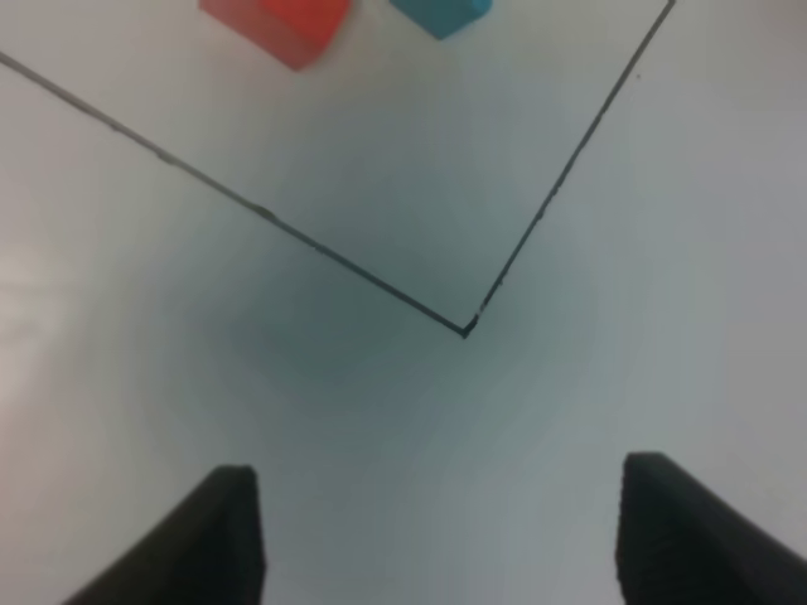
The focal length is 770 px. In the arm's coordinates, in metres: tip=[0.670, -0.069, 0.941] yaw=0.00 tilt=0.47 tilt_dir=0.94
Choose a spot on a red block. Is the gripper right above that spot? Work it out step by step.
Red block: pixel (295, 30)
Spot straight below the gripper: (259, 374)
Offset right in the picture: about 0.004 m
Offset up in the picture: about 0.111 m
Picture right, in the arm's axes = (cos(yaw), sin(yaw)) = (cos(0.00), sin(0.00)) = (1.000, 0.000)
Picture up, in the arm's axes = (-sin(yaw), cos(yaw)) = (0.000, 1.000)
Move = offset right * picture right + offset up * picture up = 0.004 * (1.000, 0.000) + 0.111 * (0.000, 1.000) = (0.004, 0.111) m
New position = tip + move = (0.670, -0.069) + (0.004, 0.111) = (0.674, 0.042) m
Length of the move = sqrt(0.004^2 + 0.111^2) = 0.111 m
Lined up (within 0.02 m)? 0.111 >= 0.02, so no
